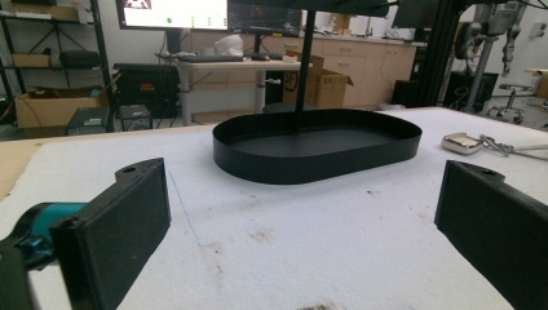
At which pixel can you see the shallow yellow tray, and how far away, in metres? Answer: Not in this picture.
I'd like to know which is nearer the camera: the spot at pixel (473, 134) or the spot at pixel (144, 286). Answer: The spot at pixel (144, 286).
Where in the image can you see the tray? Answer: (310, 160)
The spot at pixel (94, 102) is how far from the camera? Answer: 2.13 m.
